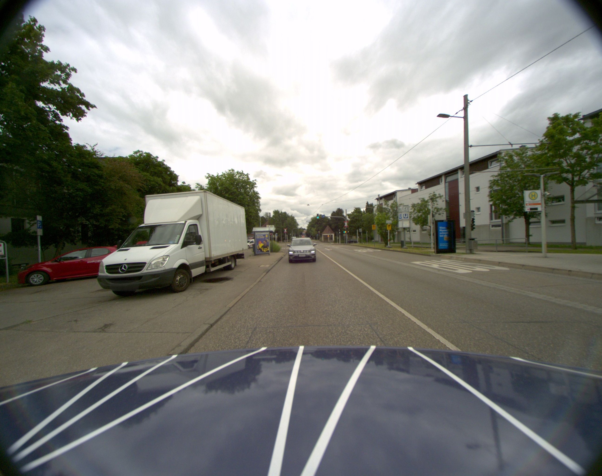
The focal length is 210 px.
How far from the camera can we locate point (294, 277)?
930 cm

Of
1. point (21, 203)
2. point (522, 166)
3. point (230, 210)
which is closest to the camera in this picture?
point (230, 210)

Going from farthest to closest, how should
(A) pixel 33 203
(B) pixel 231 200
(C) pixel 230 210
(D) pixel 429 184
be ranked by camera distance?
(B) pixel 231 200
(D) pixel 429 184
(A) pixel 33 203
(C) pixel 230 210

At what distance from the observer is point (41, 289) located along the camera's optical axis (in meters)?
8.56

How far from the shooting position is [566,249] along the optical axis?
17.2 m

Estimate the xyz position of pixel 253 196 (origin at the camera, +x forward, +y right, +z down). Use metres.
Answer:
(48.98, -11.27, -10.26)

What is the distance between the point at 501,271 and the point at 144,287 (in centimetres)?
1291

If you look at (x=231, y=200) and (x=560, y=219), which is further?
(x=231, y=200)

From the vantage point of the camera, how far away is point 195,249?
6.71 m

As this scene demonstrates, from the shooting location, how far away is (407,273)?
9480 mm

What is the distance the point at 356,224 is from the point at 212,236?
54505 mm

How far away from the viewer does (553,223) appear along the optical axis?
21038mm

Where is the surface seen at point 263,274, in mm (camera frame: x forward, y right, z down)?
(10008, -1826, 1616)

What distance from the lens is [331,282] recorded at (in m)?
7.90

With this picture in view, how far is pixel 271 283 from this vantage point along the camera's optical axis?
8215 mm

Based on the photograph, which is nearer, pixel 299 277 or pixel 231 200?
pixel 299 277

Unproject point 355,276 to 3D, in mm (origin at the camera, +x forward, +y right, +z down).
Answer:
(8943, 2267, 1519)

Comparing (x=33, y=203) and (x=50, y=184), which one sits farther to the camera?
(x=33, y=203)

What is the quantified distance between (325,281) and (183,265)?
4884 mm

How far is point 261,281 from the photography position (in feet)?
28.1

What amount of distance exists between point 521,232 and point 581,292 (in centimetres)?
2474

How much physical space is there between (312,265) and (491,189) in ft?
73.6

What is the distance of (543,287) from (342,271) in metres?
6.64
